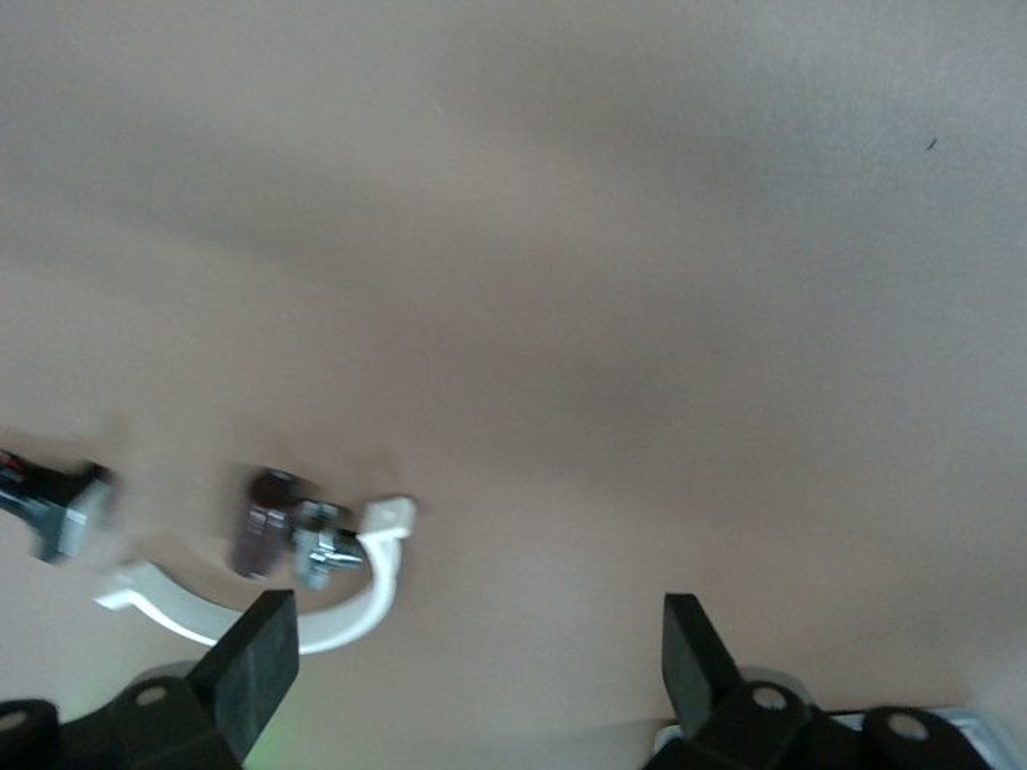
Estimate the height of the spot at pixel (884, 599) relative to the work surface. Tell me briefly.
Its height is 0.000m.
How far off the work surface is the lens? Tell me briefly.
It's 0.265m up.
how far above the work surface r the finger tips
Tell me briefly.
The tips are 0.165m up.
